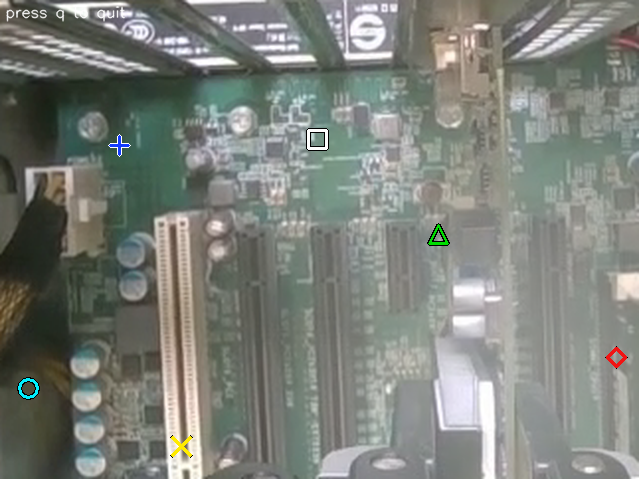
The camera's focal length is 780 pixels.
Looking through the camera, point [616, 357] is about 21.8cm away.
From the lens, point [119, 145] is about 22.4cm away.
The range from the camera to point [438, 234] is 21.9cm.
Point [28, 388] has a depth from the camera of 22.0cm.
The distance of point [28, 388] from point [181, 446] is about 4.3cm.
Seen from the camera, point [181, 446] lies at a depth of 21.9cm.
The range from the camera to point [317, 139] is 21.9cm.
